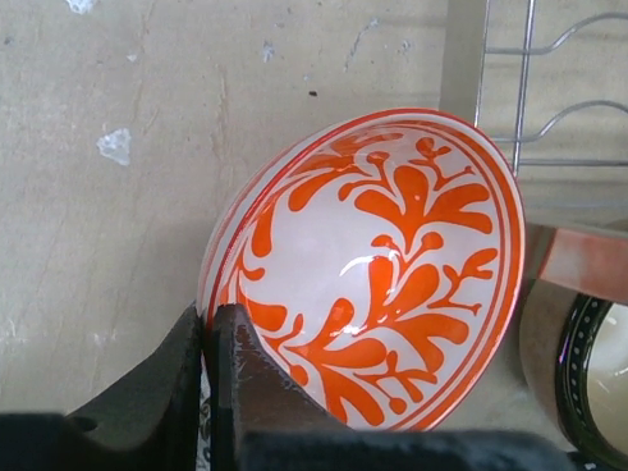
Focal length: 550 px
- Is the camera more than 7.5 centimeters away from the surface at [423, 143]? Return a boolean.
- true
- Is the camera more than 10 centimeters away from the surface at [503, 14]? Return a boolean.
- true
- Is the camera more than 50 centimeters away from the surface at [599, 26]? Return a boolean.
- false
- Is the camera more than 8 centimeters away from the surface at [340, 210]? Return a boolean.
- true
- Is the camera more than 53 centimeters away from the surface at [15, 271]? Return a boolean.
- false
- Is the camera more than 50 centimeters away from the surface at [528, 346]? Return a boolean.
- false
